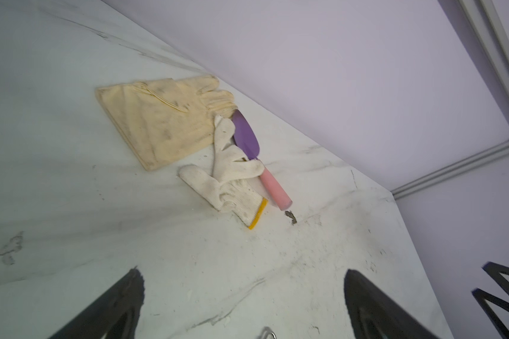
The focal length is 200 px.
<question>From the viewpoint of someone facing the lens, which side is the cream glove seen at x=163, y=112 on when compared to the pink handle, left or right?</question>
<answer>Right.</answer>
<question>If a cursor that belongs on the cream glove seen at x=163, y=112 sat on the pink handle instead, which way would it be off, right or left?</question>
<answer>Right.</answer>
